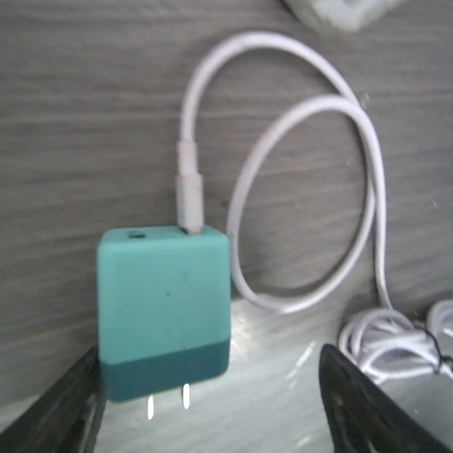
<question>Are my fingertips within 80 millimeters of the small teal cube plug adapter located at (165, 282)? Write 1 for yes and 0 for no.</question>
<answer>1</answer>
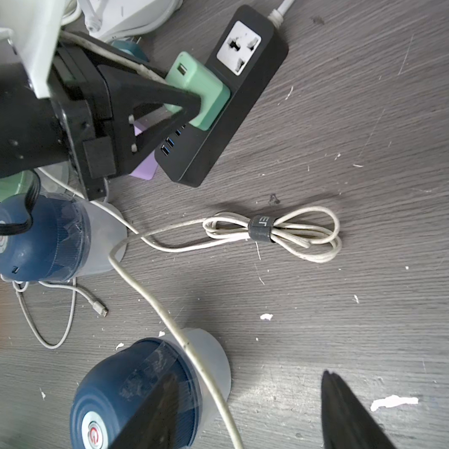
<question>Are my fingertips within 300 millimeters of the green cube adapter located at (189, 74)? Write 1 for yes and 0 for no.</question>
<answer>1</answer>
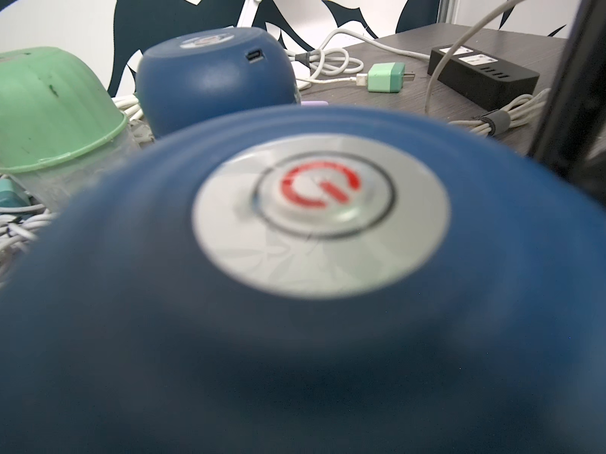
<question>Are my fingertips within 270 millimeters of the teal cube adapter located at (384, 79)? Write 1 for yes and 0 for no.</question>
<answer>0</answer>
